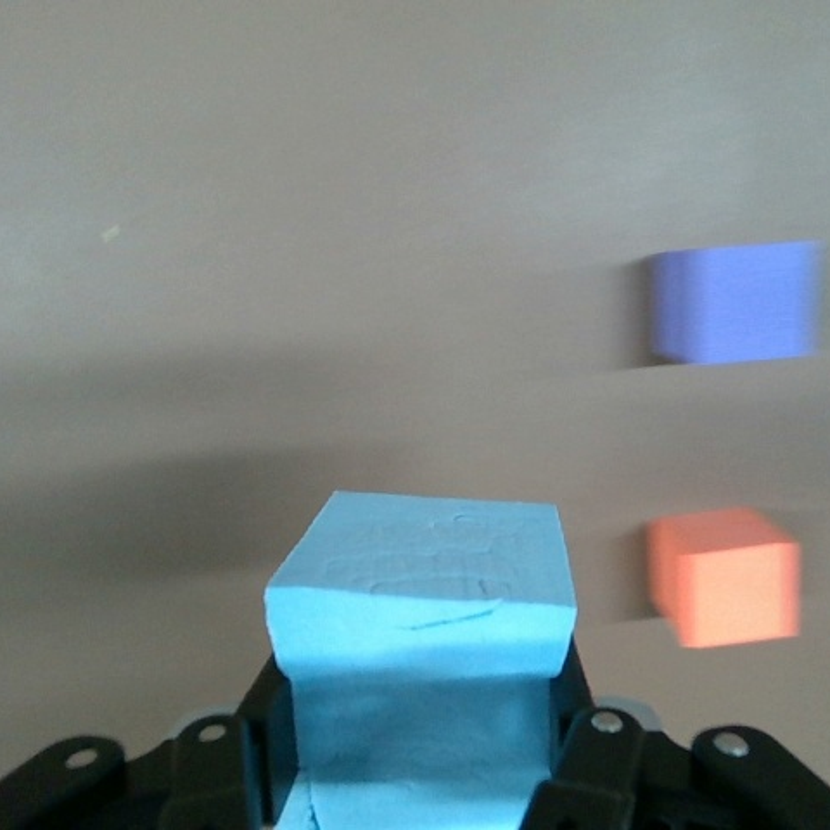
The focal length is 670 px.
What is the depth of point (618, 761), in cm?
10.3
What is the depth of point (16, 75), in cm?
34.3
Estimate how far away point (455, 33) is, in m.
0.35
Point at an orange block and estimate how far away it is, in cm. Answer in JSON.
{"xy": [721, 566], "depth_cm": 37.7}
